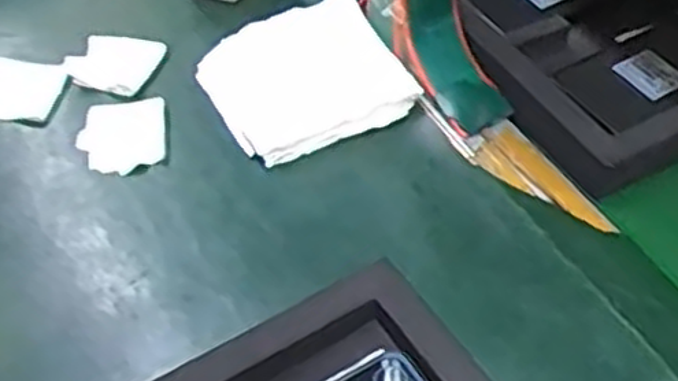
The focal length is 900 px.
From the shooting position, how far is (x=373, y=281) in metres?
0.466

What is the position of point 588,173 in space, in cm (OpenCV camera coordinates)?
(15.4, -1.1, 54.8)

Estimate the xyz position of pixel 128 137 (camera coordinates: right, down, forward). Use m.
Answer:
(-0.132, -0.033, 0.579)

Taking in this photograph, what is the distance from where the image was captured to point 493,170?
1.847 ft

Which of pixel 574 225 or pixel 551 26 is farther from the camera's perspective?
pixel 551 26

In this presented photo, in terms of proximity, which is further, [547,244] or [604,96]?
[604,96]

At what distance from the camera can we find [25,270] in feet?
1.717

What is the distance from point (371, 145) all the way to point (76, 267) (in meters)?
0.193

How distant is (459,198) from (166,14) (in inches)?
10.40

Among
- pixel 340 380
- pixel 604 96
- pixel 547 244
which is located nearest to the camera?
pixel 340 380

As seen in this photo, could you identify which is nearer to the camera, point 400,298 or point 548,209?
point 400,298

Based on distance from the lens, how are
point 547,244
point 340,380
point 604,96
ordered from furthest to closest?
point 604,96, point 547,244, point 340,380

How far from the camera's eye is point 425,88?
59.6 centimetres

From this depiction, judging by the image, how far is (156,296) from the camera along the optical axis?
1.655 feet

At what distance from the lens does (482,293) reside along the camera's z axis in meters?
0.506

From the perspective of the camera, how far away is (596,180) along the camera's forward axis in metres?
0.546

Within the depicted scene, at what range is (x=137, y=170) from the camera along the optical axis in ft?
1.857

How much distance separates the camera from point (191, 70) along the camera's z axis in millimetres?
627

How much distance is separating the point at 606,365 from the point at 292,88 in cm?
26.5

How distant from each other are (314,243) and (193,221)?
7.2 centimetres

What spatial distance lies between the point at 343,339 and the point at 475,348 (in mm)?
77

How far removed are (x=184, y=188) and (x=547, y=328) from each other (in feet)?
0.771

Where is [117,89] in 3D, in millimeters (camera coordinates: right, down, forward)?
(-147, -67, 613)
